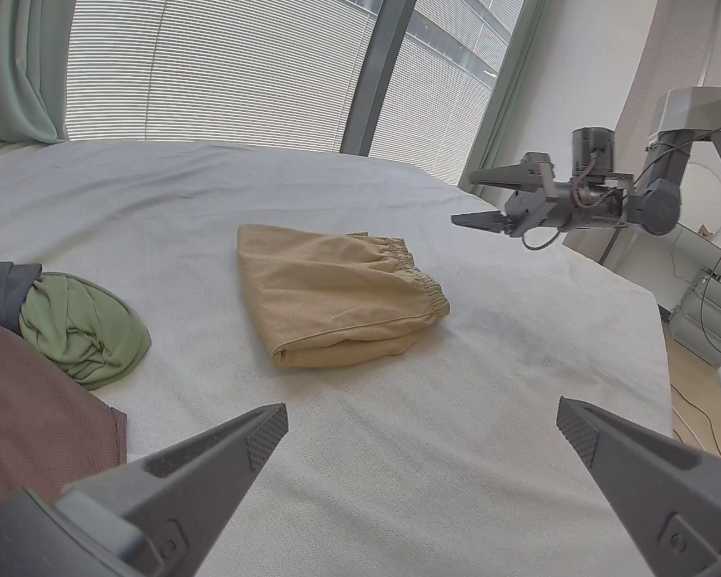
Seen from the camera, the spot at (291, 28) lies at a depth of 94.3 cm.
The estimated depth of the spot at (291, 483) from the camera is 19.0 cm.
As for the spot at (460, 442) and the spot at (432, 260), the farther away is the spot at (432, 260).
From the look of it, the spot at (507, 448) is 23.6 cm from the camera.
Looking at the spot at (290, 95) and the spot at (526, 315), what sits nearer the lens is the spot at (526, 315).
